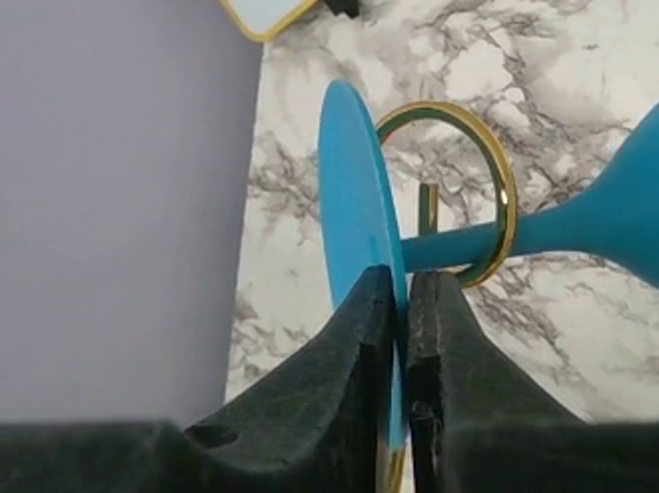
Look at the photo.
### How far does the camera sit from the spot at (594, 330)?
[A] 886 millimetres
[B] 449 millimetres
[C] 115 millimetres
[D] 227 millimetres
[B] 449 millimetres

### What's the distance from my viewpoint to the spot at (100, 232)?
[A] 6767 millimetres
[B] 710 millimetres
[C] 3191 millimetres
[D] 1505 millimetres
[B] 710 millimetres

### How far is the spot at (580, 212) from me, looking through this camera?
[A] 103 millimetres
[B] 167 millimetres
[B] 167 millimetres

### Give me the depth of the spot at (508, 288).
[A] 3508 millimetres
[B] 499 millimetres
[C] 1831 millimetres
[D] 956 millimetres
[B] 499 millimetres

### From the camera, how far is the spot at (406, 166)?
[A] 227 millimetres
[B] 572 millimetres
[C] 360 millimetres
[B] 572 millimetres

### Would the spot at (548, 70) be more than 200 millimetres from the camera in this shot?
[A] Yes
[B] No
[A] Yes

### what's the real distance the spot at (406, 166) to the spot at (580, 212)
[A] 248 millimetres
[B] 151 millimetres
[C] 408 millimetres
[C] 408 millimetres

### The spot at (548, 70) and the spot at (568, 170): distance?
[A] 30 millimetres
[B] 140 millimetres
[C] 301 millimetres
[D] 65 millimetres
[D] 65 millimetres

